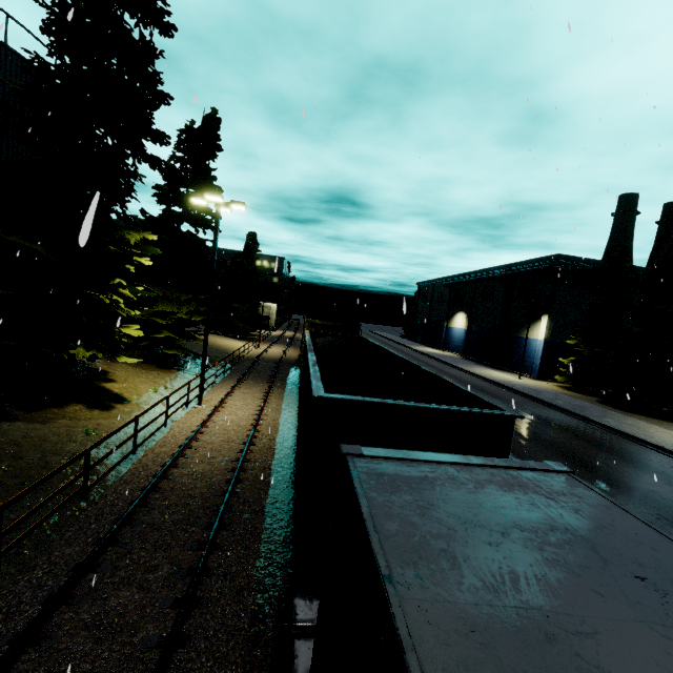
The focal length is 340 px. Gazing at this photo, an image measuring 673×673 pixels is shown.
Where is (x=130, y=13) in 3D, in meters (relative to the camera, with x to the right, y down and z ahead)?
(-7.65, -12.03, 12.52)

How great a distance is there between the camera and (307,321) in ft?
59.9

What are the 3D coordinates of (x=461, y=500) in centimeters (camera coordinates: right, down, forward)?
(102, 134, 277)

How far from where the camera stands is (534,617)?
1706 millimetres

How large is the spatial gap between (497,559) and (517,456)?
53.4 feet

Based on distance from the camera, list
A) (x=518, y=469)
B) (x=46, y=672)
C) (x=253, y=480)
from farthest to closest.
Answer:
1. (x=253, y=480)
2. (x=46, y=672)
3. (x=518, y=469)

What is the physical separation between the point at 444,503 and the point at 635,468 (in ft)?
65.3

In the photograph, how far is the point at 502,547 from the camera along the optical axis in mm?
2229

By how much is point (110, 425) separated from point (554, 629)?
14.0 meters

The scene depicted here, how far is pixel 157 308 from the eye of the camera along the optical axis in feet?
66.5

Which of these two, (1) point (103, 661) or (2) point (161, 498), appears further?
(2) point (161, 498)

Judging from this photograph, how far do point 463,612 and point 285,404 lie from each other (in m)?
17.6

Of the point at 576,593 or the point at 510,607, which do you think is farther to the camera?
the point at 576,593

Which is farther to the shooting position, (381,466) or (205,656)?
(205,656)

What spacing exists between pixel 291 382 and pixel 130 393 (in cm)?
1081

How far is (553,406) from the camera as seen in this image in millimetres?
27953

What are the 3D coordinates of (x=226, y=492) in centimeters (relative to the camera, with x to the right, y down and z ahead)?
(-298, 424, 914)

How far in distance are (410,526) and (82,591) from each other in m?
6.97

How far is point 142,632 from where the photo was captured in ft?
17.7

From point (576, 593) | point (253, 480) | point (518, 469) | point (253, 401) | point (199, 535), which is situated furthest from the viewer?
point (253, 401)

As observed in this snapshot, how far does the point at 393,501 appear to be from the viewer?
262 centimetres

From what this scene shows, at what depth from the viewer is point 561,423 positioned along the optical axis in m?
23.2

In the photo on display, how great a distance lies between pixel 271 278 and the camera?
7156cm
